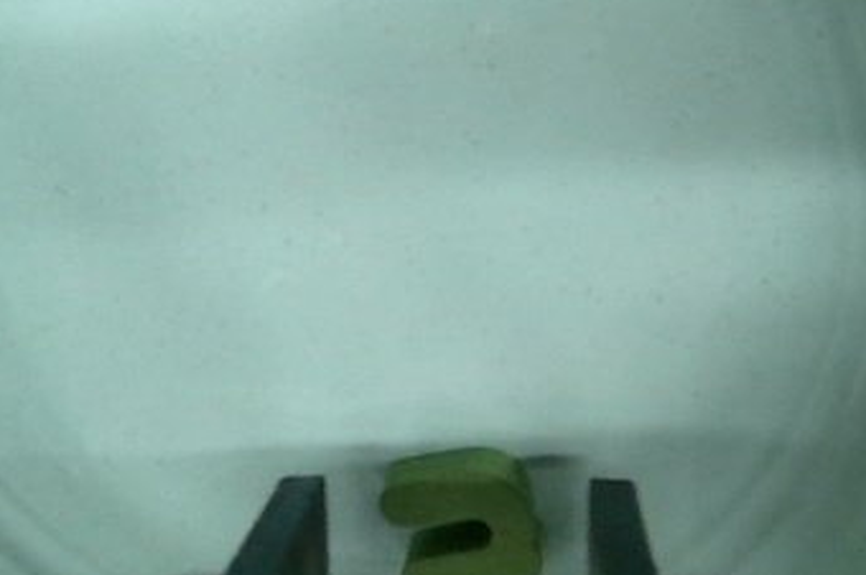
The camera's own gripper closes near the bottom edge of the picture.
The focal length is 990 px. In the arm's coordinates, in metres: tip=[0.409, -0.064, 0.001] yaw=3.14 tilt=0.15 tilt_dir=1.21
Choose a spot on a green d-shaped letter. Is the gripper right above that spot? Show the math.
Green d-shaped letter: at (464, 502)
Spot straight below the gripper: (453, 569)
Error right in the picture ≈ 0.003 m
Error up in the picture ≈ 0.013 m
Picture right, in the arm's axes = (cos(yaw), sin(yaw)) = (cos(3.14), sin(3.14)) = (-1.000, 0.002)
Picture up, in the arm's axes = (-sin(yaw), cos(yaw)) = (-0.002, -1.000)
Move = error right * picture right + error up * picture up = 0.003 * (-1.000, 0.002) + 0.013 * (-0.002, -1.000) = (-0.003, -0.013) m
Goal = tip + move = (0.409, -0.064) + (-0.003, -0.013) = (0.406, -0.077) m
Distance to move = sqrt((-0.003)^2 + (-0.013)^2) = 0.013 m
Lined up (within 0.02 m)? 0.013 < 0.02, so yes
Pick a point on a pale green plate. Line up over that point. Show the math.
Pale green plate: at (340, 26)
Spot straight below the gripper: (453, 569)
Error right in the picture ≈ -0.014 m
Error up in the picture ≈ 0.089 m
Picture right, in the arm's axes = (cos(yaw), sin(yaw)) = (cos(3.14), sin(3.14)) = (-1.000, 0.002)
Picture up, in the arm's axes = (-sin(yaw), cos(yaw)) = (-0.002, -1.000)
Move = error right * picture right + error up * picture up = -0.014 * (-1.000, 0.002) + 0.089 * (-0.002, -1.000) = (0.014, -0.089) m
Goal = tip + move = (0.409, -0.064) + (0.014, -0.089) = (0.423, -0.153) m
Distance to move = sqrt(0.014^2 + (-0.089)^2) = 0.090 m
Lined up before the move (within 0.02 m)? 0.090 >= 0.02, so no
